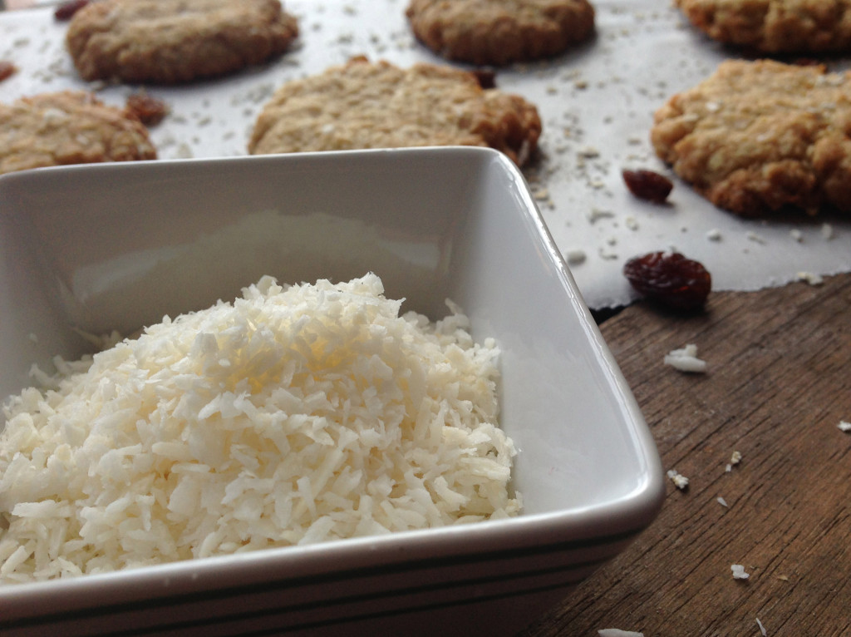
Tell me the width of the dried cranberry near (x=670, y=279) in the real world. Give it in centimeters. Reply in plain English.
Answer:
About 1.0 centimetres across.
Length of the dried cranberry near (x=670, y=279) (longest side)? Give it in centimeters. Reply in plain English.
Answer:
About 1.7 centimetres.
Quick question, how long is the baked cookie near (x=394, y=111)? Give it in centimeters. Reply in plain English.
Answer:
Maybe 6.1 centimetres.
